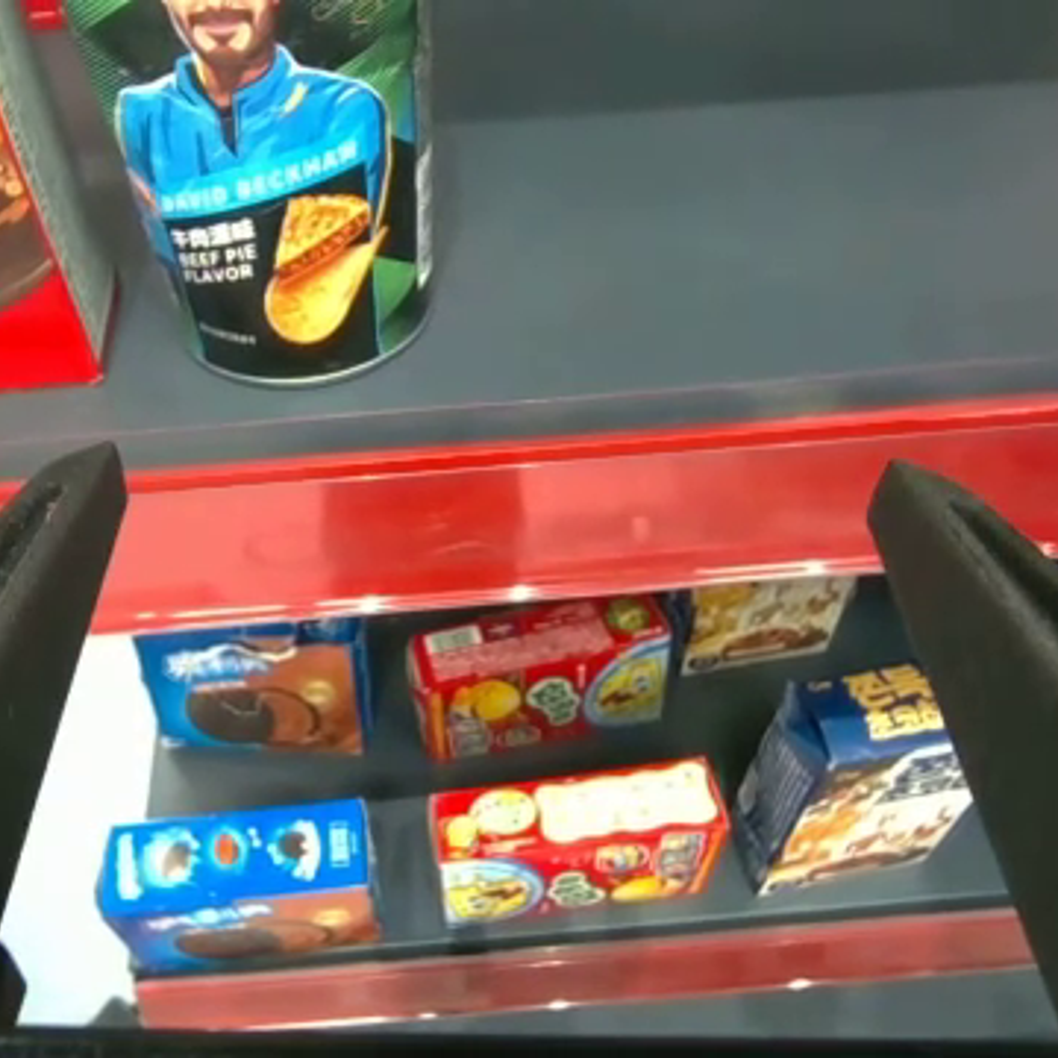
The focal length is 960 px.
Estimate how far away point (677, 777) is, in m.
0.498
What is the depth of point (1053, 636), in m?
0.094
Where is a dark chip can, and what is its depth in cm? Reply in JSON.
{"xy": [260, 92], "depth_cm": 18.1}
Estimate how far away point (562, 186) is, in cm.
28.0
